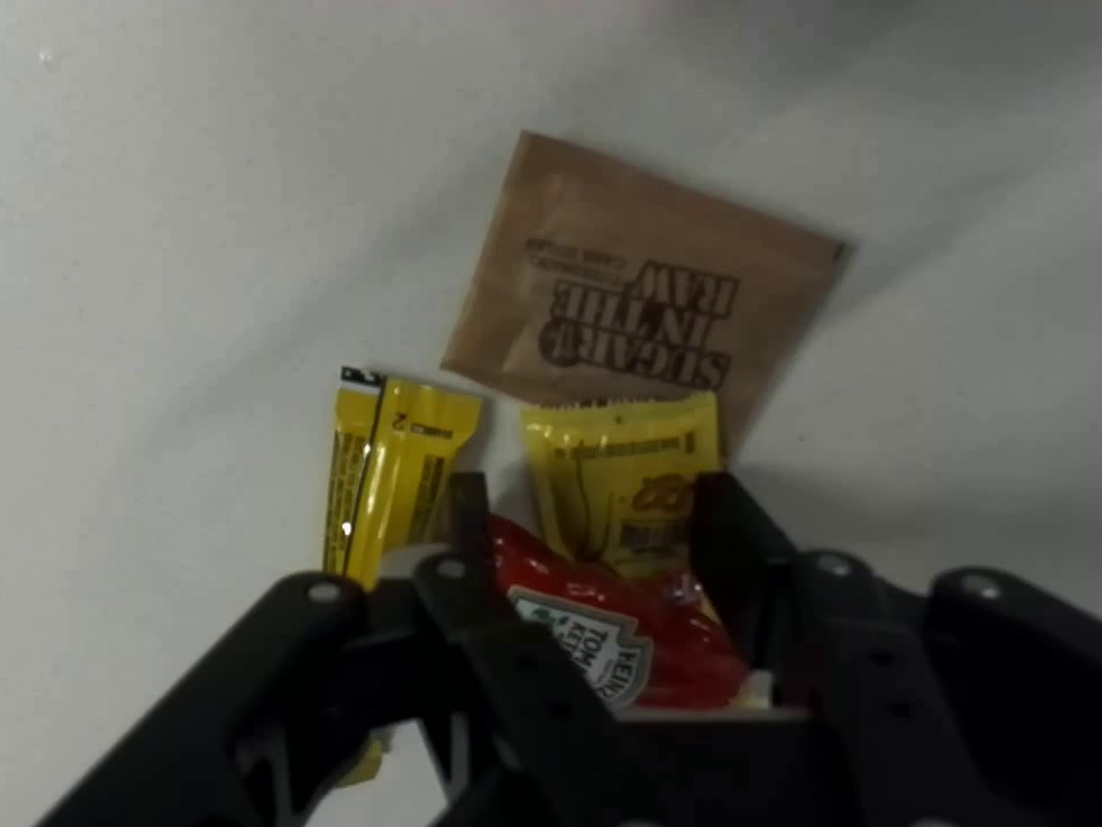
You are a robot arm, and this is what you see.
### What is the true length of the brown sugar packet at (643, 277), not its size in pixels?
It comes to about 6 centimeters.

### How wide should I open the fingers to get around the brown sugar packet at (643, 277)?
Somewhere near 4 centimeters.

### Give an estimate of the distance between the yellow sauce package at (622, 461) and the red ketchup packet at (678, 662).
Roughly 5 centimeters in a straight line.

